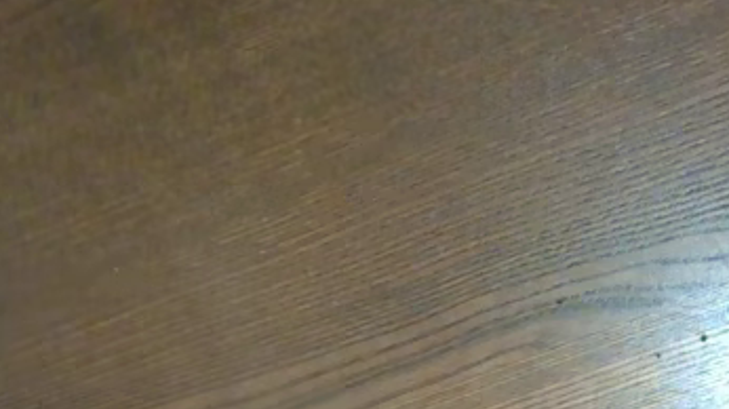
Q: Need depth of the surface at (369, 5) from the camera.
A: 8.8 in.
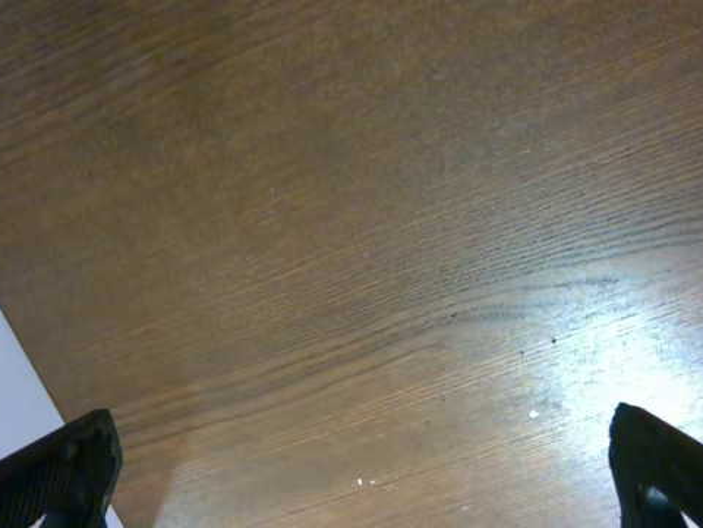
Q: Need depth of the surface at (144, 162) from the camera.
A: 8.9 in.
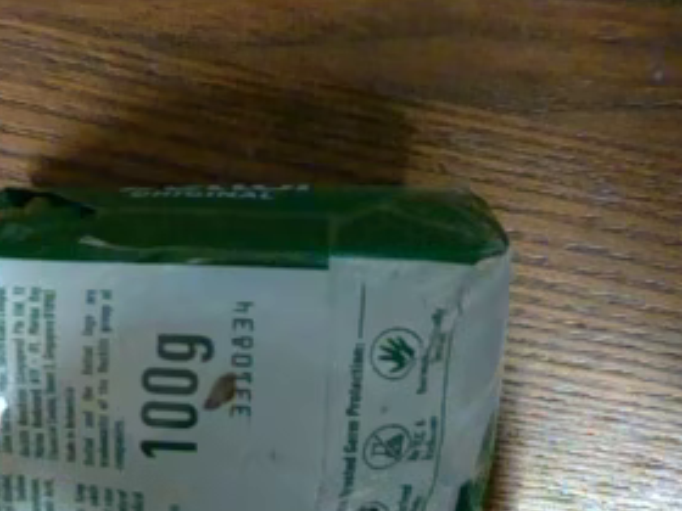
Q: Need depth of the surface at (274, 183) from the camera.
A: 3.7 in.
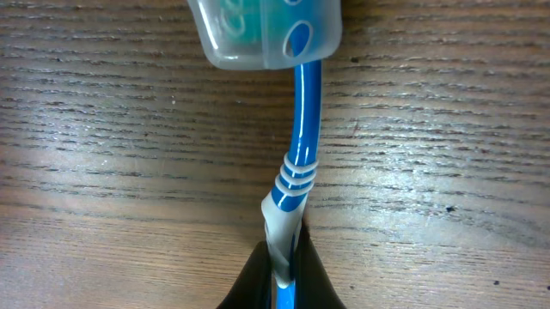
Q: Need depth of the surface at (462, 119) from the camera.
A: 2.5 in.
